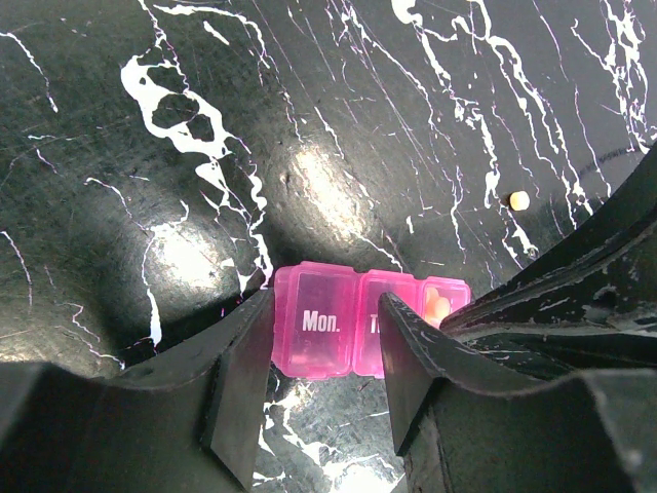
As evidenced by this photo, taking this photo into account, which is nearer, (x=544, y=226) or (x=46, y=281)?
(x=46, y=281)

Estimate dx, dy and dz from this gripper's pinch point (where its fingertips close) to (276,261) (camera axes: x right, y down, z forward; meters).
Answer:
(-0.019, -0.015, 0.008)

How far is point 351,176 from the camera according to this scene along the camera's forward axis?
0.175 meters

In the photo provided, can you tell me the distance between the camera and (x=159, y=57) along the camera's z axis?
140 millimetres

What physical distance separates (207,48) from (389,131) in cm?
8.5

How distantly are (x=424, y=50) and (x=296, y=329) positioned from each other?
0.501 feet

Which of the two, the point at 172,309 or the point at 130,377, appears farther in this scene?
the point at 172,309

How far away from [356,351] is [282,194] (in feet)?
0.220

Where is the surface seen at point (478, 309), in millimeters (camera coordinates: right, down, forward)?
(50, 20, 135)

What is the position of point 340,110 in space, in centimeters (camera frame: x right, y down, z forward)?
(0.5, -6.1, 17.4)

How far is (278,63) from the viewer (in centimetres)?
16.2

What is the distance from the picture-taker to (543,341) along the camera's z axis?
11.1 centimetres

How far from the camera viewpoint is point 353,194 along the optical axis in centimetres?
17.5

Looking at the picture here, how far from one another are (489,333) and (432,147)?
10.4cm

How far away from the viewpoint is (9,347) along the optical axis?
11.7cm

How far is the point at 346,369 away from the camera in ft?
0.471

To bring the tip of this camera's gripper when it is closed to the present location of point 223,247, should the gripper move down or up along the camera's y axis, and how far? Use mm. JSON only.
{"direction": "up", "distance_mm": 21}

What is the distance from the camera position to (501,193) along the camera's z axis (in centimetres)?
22.0

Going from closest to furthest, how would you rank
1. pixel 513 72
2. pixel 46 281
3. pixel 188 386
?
pixel 188 386, pixel 46 281, pixel 513 72

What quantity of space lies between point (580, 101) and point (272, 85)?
0.706 ft

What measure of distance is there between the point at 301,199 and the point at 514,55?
6.52 inches

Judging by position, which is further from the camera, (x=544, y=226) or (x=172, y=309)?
(x=544, y=226)

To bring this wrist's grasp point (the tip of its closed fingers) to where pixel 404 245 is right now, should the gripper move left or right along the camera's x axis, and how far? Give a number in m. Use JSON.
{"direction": "right", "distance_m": 0.037}

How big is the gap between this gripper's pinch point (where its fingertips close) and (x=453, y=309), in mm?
58

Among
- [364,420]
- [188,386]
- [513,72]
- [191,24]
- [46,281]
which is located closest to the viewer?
[188,386]

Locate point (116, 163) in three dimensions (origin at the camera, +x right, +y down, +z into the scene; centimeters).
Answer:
(-7.1, -2.9, 13.2)

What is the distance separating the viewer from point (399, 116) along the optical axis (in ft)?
0.621
